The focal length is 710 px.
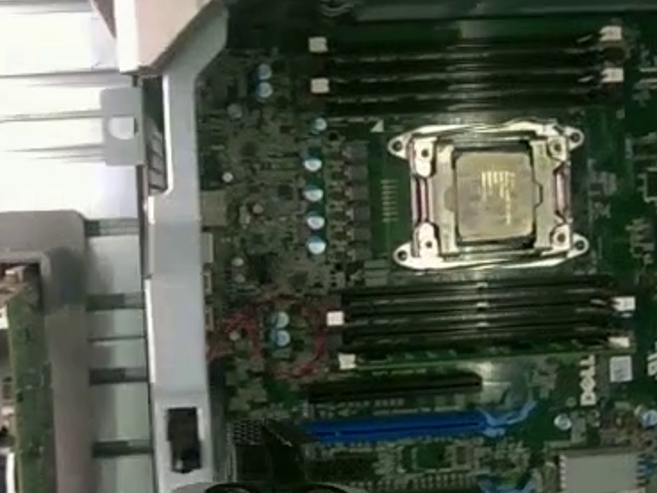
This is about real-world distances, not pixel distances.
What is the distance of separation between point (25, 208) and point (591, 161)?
297 mm

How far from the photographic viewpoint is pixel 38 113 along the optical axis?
1.160ft

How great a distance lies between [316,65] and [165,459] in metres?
0.212

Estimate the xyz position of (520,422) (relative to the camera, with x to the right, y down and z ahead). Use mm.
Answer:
(99, 92, 385)

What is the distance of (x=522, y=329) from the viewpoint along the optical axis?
381 millimetres

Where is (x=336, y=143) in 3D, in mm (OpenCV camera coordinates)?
(3, -52, 360)

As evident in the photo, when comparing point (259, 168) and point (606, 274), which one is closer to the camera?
point (259, 168)

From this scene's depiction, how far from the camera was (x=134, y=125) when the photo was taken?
0.214 m

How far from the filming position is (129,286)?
0.367 m

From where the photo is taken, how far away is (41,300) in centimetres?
31.6

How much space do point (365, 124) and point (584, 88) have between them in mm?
114

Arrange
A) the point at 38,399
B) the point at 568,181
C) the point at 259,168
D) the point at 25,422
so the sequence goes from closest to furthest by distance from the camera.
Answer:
1. the point at 25,422
2. the point at 38,399
3. the point at 259,168
4. the point at 568,181

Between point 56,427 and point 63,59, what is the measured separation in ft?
0.641

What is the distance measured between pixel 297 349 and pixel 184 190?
16.4 cm

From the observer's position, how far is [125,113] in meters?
0.213

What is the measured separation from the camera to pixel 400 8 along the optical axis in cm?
33.5

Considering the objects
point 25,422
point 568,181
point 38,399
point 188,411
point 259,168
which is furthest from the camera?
point 568,181

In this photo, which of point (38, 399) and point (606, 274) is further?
point (606, 274)

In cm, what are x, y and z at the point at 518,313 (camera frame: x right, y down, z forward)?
(9.7, 3.4, 38.0)

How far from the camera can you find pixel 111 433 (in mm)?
371

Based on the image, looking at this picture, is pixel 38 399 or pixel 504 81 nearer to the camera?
pixel 38 399

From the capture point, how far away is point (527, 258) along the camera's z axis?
378mm

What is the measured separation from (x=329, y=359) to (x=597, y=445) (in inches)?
5.92
